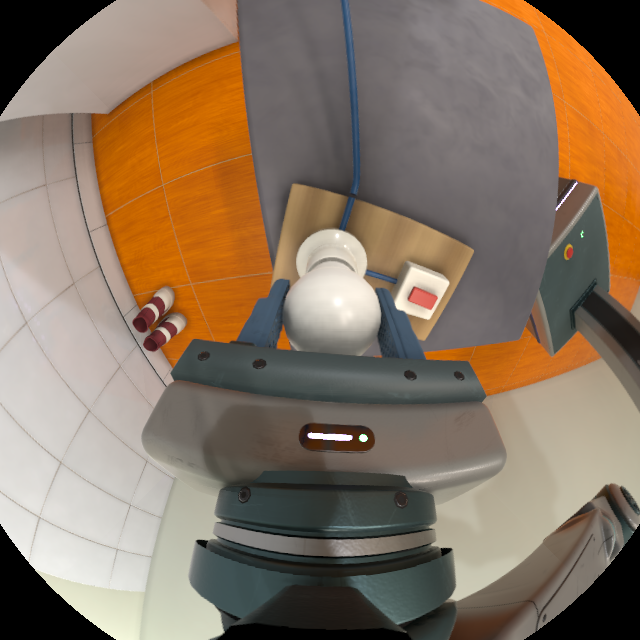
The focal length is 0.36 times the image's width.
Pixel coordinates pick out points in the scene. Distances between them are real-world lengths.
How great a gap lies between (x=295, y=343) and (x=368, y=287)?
51 mm

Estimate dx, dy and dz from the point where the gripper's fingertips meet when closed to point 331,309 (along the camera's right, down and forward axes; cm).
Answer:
(-0.3, 1.3, -5.3)

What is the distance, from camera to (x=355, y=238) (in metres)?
0.198

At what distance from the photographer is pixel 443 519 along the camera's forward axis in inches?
24.21

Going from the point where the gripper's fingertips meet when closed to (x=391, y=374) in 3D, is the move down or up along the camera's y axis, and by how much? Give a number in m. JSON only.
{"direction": "down", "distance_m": 0.036}

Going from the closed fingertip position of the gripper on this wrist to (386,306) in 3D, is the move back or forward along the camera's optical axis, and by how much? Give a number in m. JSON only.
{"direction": "back", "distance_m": 0.027}

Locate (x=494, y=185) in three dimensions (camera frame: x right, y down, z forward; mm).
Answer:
(193, -149, 170)

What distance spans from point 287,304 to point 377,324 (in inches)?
2.00

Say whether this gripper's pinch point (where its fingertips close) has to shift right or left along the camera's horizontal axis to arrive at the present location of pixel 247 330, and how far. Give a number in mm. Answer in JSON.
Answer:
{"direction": "left", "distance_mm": 43}

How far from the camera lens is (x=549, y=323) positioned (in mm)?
480

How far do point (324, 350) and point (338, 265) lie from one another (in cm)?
6.5

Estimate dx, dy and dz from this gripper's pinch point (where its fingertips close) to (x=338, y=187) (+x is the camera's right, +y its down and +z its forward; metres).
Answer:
(0.009, -0.110, 0.031)

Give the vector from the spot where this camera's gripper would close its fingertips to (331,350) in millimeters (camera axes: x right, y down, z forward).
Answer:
(-3, 33, -47)

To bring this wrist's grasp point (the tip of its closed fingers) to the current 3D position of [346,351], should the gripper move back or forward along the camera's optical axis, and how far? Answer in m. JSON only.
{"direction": "back", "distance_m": 0.045}

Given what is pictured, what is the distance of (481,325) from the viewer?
27.5 centimetres

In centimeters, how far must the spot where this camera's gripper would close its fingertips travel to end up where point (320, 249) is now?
4.9

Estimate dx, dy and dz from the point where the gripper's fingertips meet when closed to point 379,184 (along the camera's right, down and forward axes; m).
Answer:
(0.049, -0.113, 0.027)

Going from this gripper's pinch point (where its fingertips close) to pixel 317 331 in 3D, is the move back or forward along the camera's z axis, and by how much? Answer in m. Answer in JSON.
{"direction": "back", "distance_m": 0.051}

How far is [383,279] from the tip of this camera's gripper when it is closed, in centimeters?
8.5

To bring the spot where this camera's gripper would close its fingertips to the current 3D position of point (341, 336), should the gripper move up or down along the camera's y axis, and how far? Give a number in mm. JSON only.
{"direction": "down", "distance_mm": 26}
